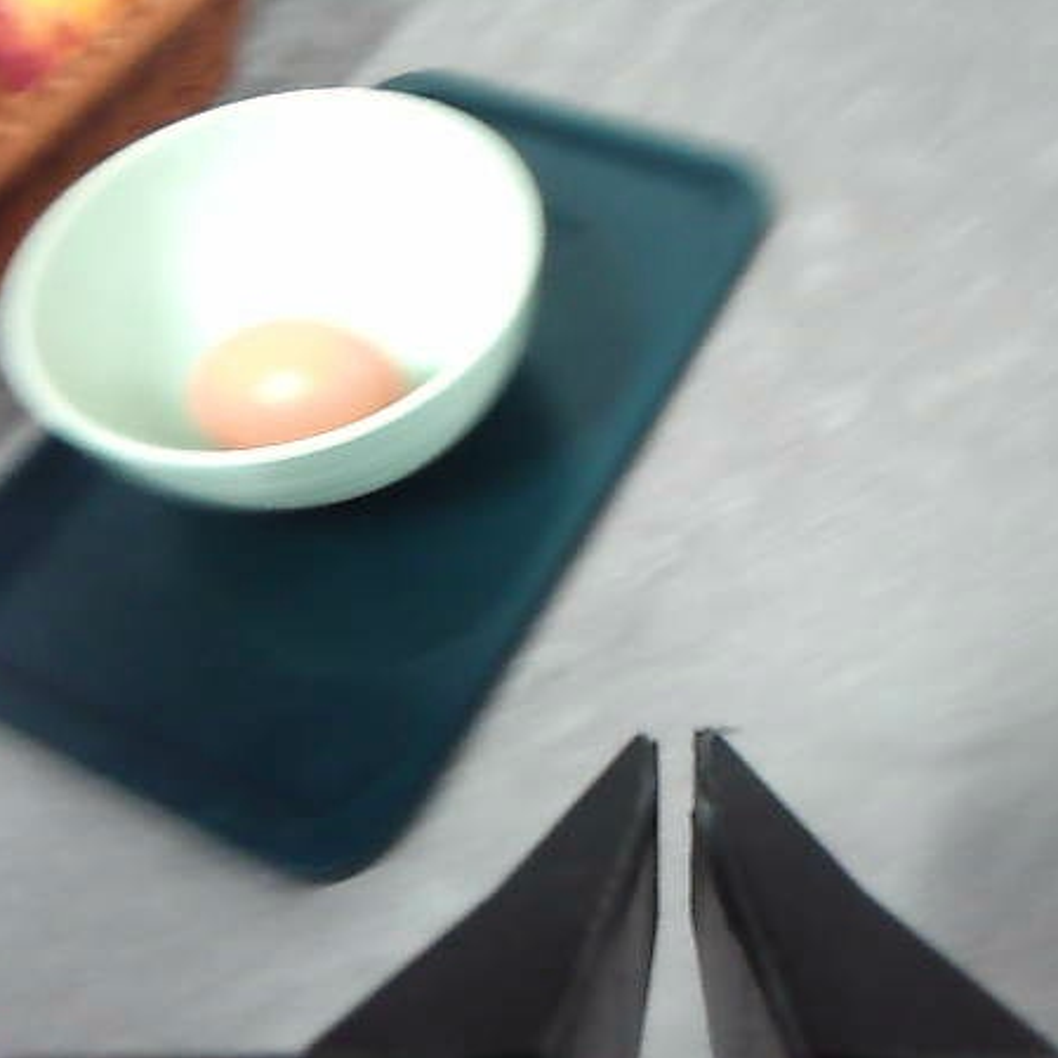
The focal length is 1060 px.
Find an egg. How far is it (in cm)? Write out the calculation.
Pixel: (288, 380)
Endpoints: (190, 403), (384, 354)
Span in pixels = √((384 − 190)² + (403 − 354)²) = 200 px
Physical span ≈ 5.5 cm
Distance = focal length × physical span / span in pixels = 1060 × 5.5 / 200 = 29.1 cm
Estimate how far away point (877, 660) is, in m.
0.283
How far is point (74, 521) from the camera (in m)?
0.306
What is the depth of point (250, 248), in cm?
31.7
